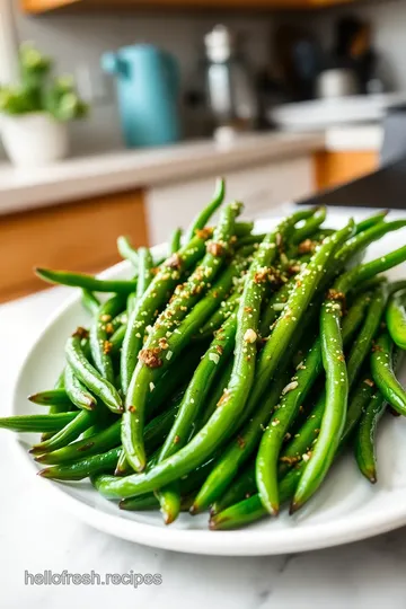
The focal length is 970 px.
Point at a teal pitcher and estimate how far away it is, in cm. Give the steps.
Location: (146, 94)
Opposite edges: (134, 45), (157, 144)
Apparent span = √((157 - 134)² + (144 - 45)²) = 102 px
True span ≈ 22.0 cm
Distance = focal length × true span / apparent span = 970 × 22.0 / 102 = 209.2 cm
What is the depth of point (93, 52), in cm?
218.4
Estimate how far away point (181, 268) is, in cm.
115.4
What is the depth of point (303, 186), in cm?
217.1
